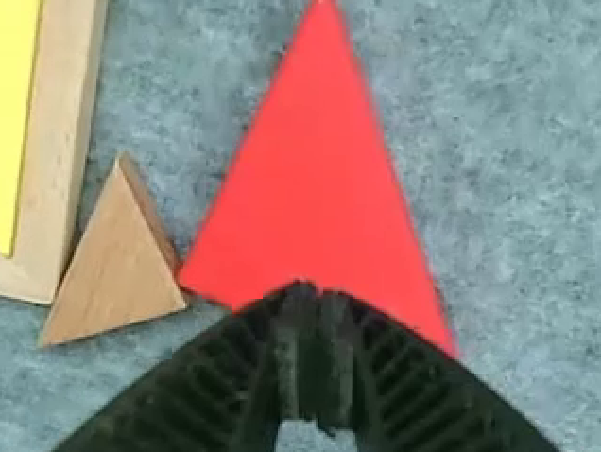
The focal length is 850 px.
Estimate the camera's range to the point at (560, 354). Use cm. The camera is 18.3 centimetres from the point at (560, 354).
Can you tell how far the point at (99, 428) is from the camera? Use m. It's 0.096 metres away.
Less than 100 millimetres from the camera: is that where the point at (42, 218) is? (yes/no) no
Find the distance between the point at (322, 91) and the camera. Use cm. It's about 15.6 centimetres away.
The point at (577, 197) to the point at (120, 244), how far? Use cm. That's roughly 9.2 centimetres.
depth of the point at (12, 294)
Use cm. 18.3 centimetres from the camera.
